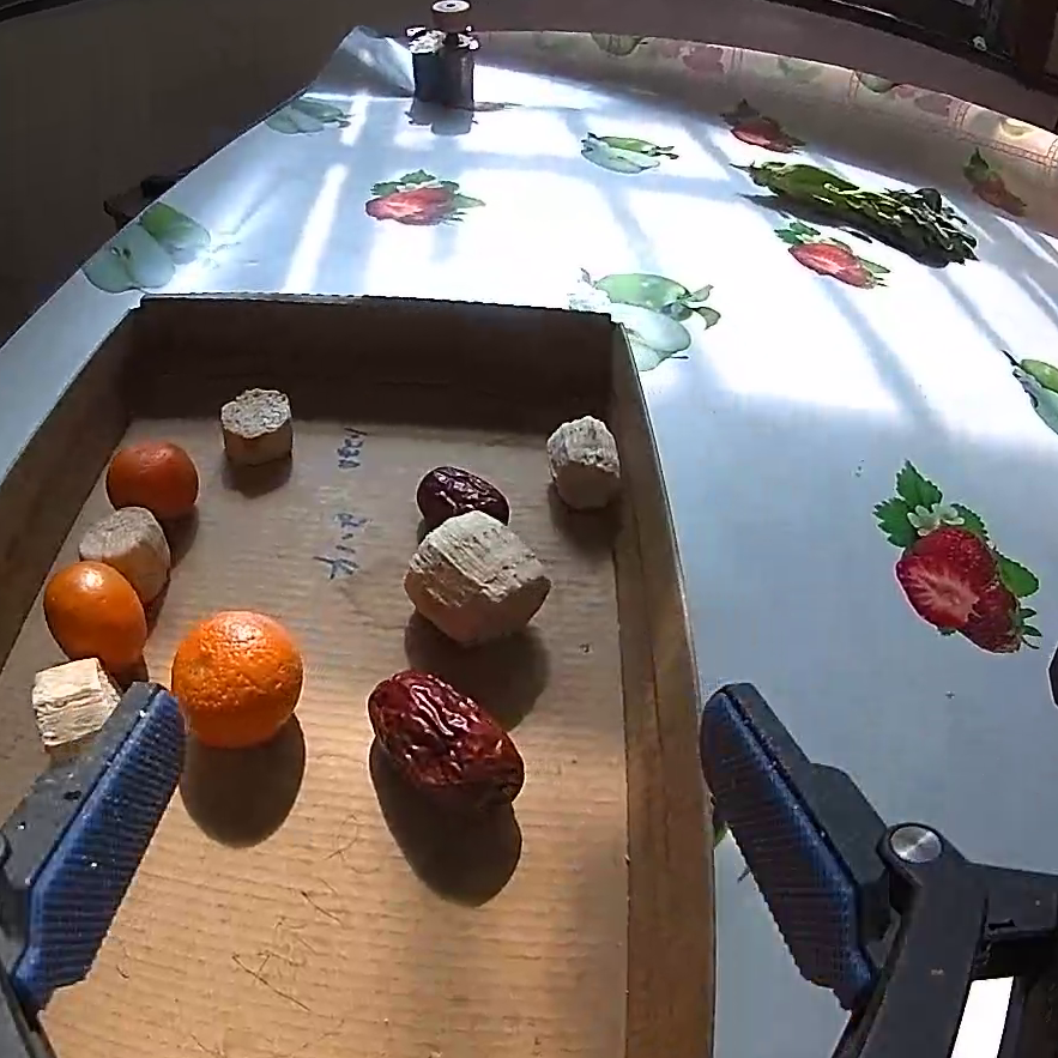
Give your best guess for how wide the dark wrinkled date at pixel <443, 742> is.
0.025 meters
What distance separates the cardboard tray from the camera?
0.138 meters
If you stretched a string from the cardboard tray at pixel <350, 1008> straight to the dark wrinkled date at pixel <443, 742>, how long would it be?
0.070 meters
